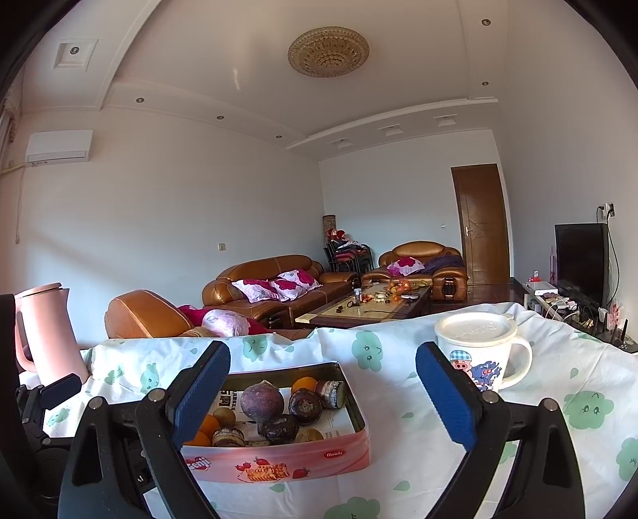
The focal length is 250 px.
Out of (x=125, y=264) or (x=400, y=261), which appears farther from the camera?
(x=400, y=261)

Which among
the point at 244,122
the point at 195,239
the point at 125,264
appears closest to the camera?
the point at 125,264

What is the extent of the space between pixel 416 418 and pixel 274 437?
0.15 metres

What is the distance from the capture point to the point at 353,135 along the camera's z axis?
373.2 centimetres

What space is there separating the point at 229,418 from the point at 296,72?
295.7 cm

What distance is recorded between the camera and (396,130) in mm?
3532

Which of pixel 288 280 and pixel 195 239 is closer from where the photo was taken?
pixel 195 239

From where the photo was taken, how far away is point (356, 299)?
2023mm

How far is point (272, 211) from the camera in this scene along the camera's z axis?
3700mm

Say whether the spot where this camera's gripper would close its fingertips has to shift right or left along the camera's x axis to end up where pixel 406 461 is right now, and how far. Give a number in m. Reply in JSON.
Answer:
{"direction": "right", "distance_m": 0.077}

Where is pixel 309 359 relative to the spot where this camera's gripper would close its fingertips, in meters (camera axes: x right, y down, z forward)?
(-0.019, 0.084, 0.207)

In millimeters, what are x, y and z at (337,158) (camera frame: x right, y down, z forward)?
(322, -2389, 4619)

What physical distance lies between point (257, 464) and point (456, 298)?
3343 mm

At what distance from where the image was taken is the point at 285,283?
9.556ft

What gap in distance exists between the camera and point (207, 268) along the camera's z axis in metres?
2.70

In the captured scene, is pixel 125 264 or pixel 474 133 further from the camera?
pixel 474 133

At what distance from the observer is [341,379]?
0.945 ft

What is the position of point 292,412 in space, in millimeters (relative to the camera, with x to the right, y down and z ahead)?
(-33, 154, 244)

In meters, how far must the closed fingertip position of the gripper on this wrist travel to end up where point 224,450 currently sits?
0.14

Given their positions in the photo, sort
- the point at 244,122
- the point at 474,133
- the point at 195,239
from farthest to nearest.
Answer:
the point at 474,133 → the point at 244,122 → the point at 195,239

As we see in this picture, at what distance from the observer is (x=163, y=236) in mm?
2215

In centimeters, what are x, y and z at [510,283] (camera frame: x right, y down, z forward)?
(331.2, 14.3, 337.7)

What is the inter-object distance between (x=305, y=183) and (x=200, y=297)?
2.93 metres

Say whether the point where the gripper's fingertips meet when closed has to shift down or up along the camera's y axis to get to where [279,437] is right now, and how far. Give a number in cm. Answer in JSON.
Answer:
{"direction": "down", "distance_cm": 12.6}

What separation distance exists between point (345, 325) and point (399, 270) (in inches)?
85.51

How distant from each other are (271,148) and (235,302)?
8.978ft

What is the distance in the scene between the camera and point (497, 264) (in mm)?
3482
